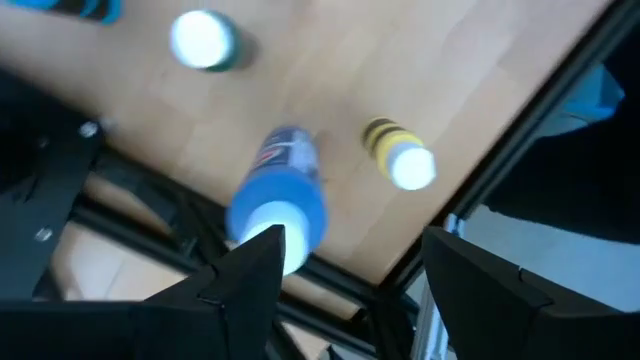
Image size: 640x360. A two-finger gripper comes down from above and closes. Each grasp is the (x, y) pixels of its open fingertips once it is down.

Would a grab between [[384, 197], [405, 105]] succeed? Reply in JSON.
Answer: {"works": true}

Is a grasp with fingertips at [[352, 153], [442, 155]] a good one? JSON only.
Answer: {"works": true}

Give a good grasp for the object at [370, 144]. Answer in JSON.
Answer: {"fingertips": [[362, 153], [432, 154]]}

